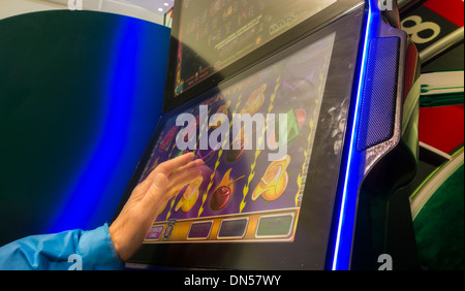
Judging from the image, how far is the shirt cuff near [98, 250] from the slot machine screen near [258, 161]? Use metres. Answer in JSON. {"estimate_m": 0.356}
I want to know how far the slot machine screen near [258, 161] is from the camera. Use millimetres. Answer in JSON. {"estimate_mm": 864}
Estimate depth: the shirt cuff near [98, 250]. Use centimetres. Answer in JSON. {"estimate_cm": 94.4}
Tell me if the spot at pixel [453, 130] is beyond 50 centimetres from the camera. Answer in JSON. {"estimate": true}
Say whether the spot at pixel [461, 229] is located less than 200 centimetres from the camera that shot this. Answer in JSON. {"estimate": true}
